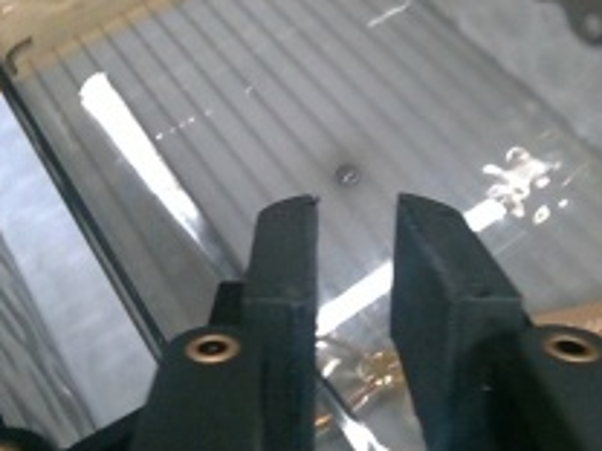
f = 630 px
**What's the distance from my viewpoint to pixel (114,397)? Tell me briefly.**
Depth: 7.1 inches.

**distance from pixel (79,140) to pixel (114,397)? Tell me briefly.**
Approximately 3.7 inches.

**Is pixel (525,394) further away from the camera than pixel (461,70)? True or false?**
false

**I'd like to know the distance between pixel (525,394) and pixel (461,70). Tell me briefly.**
Approximately 7.1 inches.

**Less than 3 inches from the camera: is that where pixel (131,290) is? True or false?**
false

**Estimate the distance from the camera to pixel (597,79). Answer in a sentence.**
Pixel (597,79) sits about 8.1 inches away.

**how far between pixel (597,79) and pixel (131,290)
Tell me briefly.**
Approximately 6.5 inches.

